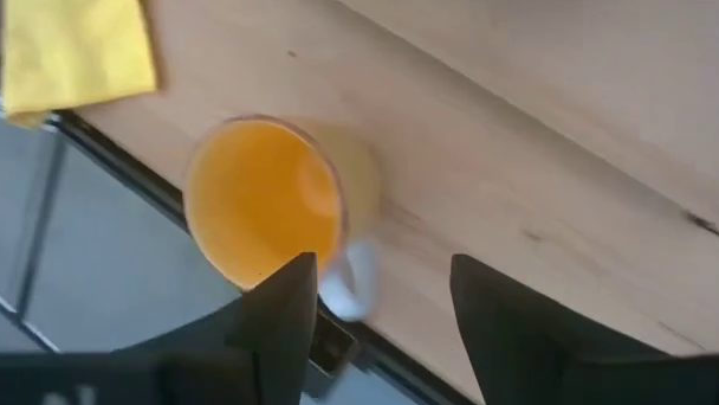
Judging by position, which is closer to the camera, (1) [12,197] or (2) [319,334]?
(2) [319,334]

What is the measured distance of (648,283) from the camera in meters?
0.22

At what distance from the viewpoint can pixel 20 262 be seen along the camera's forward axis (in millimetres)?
427

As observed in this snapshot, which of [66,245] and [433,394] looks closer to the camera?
[433,394]

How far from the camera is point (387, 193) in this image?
0.26 meters

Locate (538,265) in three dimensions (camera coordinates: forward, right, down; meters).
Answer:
(0.241, 0.113, 0.040)

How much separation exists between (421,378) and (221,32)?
0.30m

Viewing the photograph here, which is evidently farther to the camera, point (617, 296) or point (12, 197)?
point (12, 197)

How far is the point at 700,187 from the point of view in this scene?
17.0 centimetres

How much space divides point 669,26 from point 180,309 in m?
0.40

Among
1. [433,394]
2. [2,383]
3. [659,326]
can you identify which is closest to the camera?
[2,383]

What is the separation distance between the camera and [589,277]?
23.3cm

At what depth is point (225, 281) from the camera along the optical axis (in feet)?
1.08

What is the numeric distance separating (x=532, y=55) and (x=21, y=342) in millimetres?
609

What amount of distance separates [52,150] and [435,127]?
36.7 centimetres

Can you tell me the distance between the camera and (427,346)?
279 mm

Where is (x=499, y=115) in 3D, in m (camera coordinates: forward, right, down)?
(0.230, 0.084, -0.052)

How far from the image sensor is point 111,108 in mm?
333

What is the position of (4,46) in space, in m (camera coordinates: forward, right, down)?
(0.326, -0.306, -0.134)

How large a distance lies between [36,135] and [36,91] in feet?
0.22

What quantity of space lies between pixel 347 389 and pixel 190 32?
30.4 centimetres

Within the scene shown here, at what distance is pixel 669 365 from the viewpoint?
40 millimetres

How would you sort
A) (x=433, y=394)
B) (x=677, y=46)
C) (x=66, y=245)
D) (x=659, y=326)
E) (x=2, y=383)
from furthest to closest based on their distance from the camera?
(x=66, y=245)
(x=433, y=394)
(x=659, y=326)
(x=677, y=46)
(x=2, y=383)
